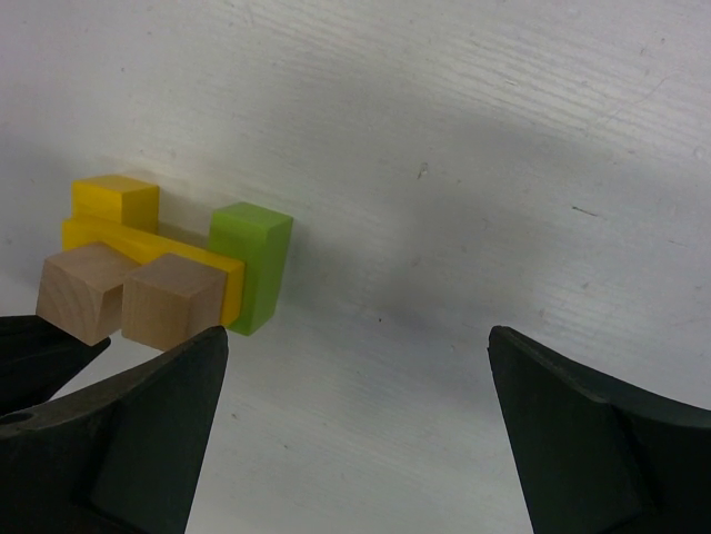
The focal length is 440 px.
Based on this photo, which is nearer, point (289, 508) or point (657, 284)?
point (657, 284)

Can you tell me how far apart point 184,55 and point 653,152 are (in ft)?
0.597

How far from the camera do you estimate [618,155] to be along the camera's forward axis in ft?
0.502

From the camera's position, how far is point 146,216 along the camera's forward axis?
0.194 m

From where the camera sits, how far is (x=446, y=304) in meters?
0.184

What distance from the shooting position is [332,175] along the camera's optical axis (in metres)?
0.178

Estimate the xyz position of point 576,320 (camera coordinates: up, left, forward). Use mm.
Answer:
(-19, -85, 174)

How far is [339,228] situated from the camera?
0.184m

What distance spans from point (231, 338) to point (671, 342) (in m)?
0.191

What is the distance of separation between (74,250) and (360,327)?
0.381 feet

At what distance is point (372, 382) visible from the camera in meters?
0.204

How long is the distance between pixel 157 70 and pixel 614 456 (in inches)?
8.04

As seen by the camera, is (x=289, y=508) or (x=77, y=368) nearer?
(x=77, y=368)

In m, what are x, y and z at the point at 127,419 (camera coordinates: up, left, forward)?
(-0.028, 0.046, 0.084)

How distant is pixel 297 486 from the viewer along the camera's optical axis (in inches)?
9.26

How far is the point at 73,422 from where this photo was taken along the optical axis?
70mm

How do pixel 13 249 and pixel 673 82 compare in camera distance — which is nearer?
pixel 673 82

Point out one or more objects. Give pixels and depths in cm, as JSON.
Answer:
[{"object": "green block", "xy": [253, 265], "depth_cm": 17.2}]
